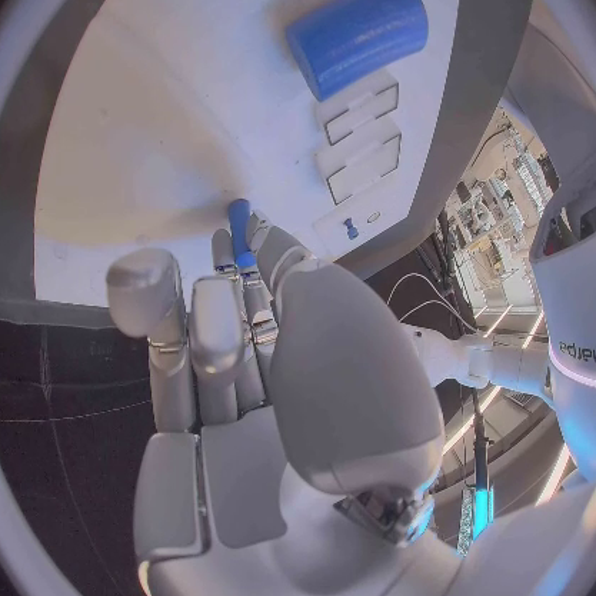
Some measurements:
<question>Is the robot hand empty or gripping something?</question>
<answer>Gripping something</answer>
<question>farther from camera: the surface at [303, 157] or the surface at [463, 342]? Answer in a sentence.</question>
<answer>That would be the surface at [463, 342].</answer>
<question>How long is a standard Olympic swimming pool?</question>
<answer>An Olympic swimming pool is 50 metres long.</answer>
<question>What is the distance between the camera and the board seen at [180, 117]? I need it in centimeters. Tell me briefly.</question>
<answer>About 7.2 centimetres from the camera.</answer>
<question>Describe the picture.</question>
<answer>A grey robotic hand pinches a small blue cylinder over a white table that also holds a larger blue cylinder and pale outlined pieces.</answer>
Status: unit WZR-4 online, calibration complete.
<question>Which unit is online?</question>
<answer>WZR-4</answer>
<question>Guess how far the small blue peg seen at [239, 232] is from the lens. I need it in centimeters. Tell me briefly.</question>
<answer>Looks like 12.6 centimetres.</answer>
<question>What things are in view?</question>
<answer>Robot hand, blue cylinders, white table, strip lights</answer>
